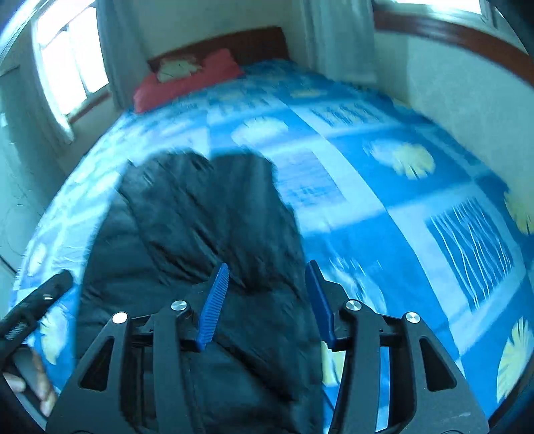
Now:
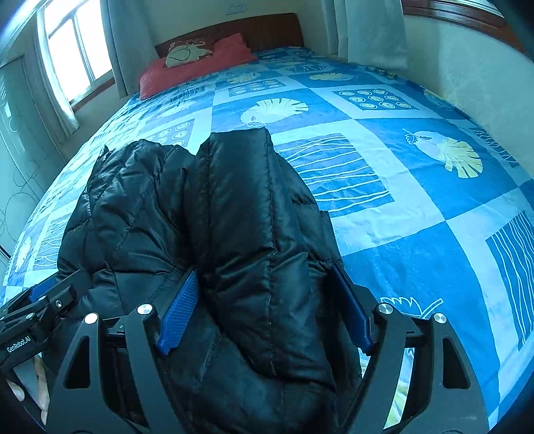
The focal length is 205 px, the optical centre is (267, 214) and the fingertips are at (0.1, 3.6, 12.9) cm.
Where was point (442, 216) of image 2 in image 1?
[383, 206]
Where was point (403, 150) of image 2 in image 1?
[358, 158]
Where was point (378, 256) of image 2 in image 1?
[329, 235]
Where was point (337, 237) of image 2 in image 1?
[301, 225]
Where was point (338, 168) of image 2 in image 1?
[302, 174]
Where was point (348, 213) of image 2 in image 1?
[307, 206]
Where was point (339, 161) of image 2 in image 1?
[304, 169]
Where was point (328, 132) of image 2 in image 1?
[299, 148]
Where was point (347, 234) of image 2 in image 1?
[308, 222]
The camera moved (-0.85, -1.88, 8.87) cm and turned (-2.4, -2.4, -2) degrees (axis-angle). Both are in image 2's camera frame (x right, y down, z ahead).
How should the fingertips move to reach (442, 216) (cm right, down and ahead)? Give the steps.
In image 1: (383, 206)
Lens distortion: too large to triangulate
Depth ~ 15.0 cm
Right of the camera ~ 17.6 cm
Down from the camera ~ 0.2 cm
Offset = (right, down, depth) - fingertips = (17.6, 0.2, 15.0) - (0.1, 3.6, 12.9) = (17.5, -3.4, 2.1) cm
Would closing now pinch that exact spot? no
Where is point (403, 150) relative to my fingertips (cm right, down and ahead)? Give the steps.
In image 1: (358, 158)
Lens distortion: too large to triangulate
Depth ~ 22.2 cm
Right of the camera ~ 18.3 cm
Down from the camera ~ -8.7 cm
Offset = (right, down, depth) - fingertips = (18.3, -8.7, 22.2) - (0.1, 3.6, 12.9) = (18.2, -12.3, 9.3) cm
Would closing now pinch that exact spot? no
